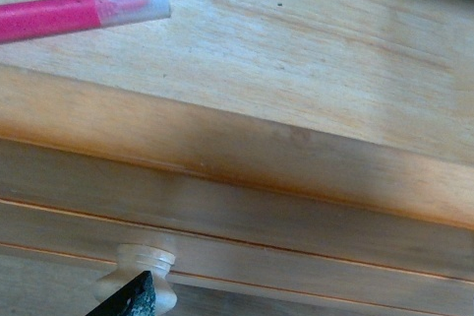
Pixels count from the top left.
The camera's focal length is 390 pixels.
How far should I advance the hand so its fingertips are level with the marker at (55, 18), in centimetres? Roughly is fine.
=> 12 cm.
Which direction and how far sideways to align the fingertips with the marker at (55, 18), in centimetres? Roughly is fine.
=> 11 cm to the left.
